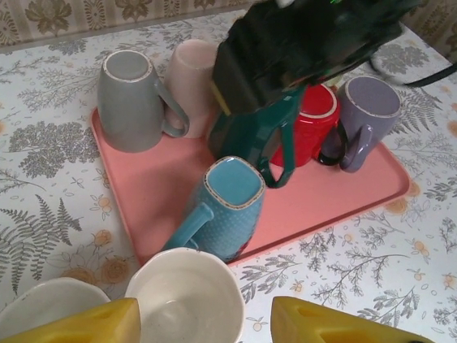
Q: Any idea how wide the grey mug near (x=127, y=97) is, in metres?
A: 0.084 metres.
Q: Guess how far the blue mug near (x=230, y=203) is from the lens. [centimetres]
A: 26.6 centimetres.
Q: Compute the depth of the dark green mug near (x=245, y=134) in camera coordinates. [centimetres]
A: 31.5 centimetres.
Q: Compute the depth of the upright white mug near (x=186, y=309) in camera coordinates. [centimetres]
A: 29.7 centimetres.
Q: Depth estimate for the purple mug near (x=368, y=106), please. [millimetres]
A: 376 millimetres.
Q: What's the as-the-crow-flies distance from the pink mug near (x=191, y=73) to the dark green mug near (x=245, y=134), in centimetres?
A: 9.8 centimetres.
